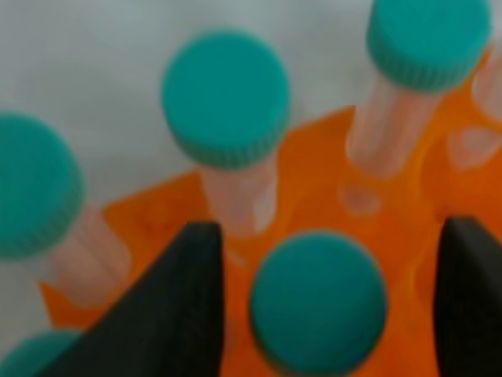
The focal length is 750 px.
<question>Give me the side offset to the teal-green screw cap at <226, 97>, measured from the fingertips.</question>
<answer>19 millimeters to the left</answer>
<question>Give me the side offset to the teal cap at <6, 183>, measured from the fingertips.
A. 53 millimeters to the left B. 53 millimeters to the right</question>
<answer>A</answer>
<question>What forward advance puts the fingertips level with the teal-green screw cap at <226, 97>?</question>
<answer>25 millimeters</answer>
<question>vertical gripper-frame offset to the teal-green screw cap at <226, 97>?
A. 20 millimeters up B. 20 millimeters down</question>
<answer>A</answer>
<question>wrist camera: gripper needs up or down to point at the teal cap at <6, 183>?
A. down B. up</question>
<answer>B</answer>
